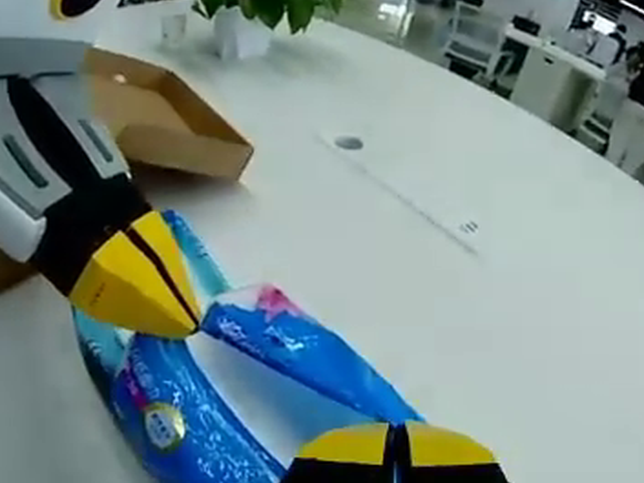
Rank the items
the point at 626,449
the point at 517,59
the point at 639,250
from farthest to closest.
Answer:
the point at 517,59
the point at 639,250
the point at 626,449

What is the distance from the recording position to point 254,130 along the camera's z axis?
0.532m

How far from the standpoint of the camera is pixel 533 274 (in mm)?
374

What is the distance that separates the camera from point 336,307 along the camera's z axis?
31.5 cm

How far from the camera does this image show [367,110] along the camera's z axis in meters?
0.643

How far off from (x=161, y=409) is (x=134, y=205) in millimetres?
79

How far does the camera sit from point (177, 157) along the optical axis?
336 millimetres

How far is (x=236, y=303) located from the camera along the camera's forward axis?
153 mm

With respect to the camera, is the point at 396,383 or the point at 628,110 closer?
the point at 396,383

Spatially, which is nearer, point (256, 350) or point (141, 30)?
point (256, 350)

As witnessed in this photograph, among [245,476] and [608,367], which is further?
[608,367]

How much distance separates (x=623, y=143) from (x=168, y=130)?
275.4cm

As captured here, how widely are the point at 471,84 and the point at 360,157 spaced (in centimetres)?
60.7

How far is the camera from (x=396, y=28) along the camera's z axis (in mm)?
4663

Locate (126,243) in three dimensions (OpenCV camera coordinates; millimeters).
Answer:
(-70, 1, 125)

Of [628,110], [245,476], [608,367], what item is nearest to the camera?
[245,476]

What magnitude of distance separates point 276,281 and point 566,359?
27.1cm

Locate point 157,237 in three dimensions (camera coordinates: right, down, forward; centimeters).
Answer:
(-6.5, -0.1, 14.3)

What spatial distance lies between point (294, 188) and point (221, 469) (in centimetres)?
34.5

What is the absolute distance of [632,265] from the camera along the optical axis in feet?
1.351

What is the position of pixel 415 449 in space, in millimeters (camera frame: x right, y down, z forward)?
(21, 51, 83)

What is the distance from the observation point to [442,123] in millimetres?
652

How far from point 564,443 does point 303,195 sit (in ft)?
1.158
